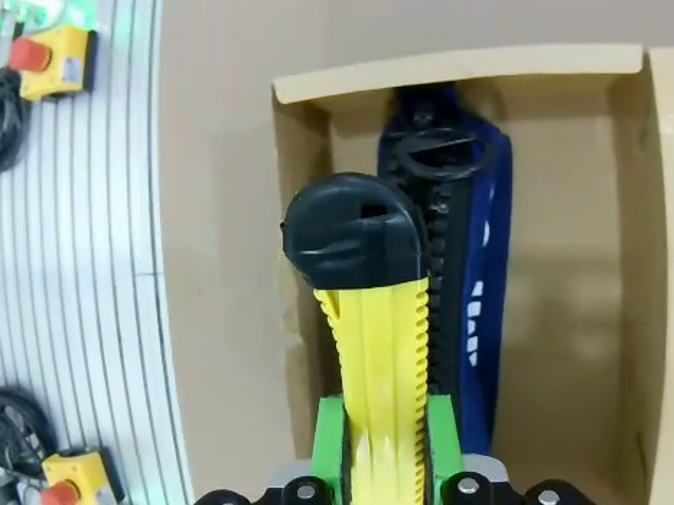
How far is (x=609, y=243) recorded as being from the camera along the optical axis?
0.926 feet

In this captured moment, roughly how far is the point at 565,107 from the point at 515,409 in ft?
0.620

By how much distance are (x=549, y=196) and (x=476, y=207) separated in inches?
3.85

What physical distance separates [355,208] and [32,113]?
641 mm

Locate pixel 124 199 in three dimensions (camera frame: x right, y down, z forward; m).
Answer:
(-0.234, -0.060, 0.546)

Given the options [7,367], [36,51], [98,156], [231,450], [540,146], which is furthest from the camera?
[7,367]

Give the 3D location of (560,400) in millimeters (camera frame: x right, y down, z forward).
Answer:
(138, 91, 296)

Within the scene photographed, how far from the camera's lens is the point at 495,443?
1.011ft

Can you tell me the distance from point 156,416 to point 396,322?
507mm

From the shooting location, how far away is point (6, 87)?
56.2 centimetres

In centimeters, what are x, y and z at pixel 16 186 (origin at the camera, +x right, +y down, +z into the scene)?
(-42.5, -9.1, 60.3)

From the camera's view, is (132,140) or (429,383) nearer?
(429,383)

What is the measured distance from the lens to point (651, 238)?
0.223 m

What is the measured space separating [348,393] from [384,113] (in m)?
0.229

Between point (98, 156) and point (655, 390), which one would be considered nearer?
point (655, 390)

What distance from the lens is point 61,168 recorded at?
1.886ft

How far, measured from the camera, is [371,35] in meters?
0.320

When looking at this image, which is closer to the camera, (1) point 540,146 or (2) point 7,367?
(1) point 540,146

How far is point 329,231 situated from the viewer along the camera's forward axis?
0.120 m

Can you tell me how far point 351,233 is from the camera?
12.0 centimetres

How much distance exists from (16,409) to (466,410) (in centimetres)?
62.2

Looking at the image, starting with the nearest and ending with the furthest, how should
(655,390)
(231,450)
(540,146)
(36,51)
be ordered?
1. (655,390)
2. (540,146)
3. (231,450)
4. (36,51)

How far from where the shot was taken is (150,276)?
21.30 inches
